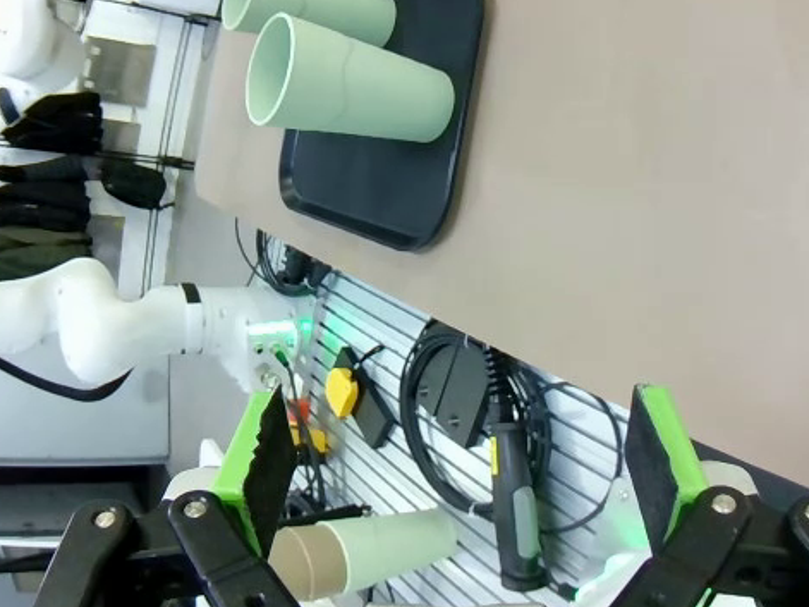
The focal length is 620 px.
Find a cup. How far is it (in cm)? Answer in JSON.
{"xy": [313, 79], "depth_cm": 43.1}
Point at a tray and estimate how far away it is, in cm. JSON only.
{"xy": [382, 191], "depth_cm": 60.4}
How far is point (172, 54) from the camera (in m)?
3.942
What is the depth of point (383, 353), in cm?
83.2
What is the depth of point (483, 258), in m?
0.488
